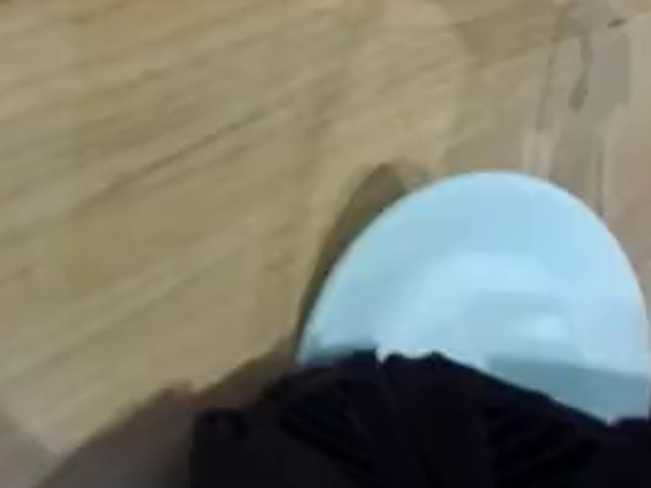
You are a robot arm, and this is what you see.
Less than 20 cm between the lens and the surface at (522, 486)?
(1) No (2) Yes
=> 2
Which of these two is further from the camera: the surface at (227, 52), the surface at (549, 113)?
(1) the surface at (549, 113) (2) the surface at (227, 52)
=> 1
Say which is nearer to the lens: the surface at (240, 311) or the surface at (115, 257).
(1) the surface at (115, 257) (2) the surface at (240, 311)
=> 1
What is the distance between the camera and the surface at (354, 76)?
(1) 21.2 cm (2) 11.7 cm
=> 1
what is distance of the surface at (569, 345) to the camera
(1) 15.0 cm (2) 51.7 cm (3) 34.2 cm (4) 22.7 cm
=> 4
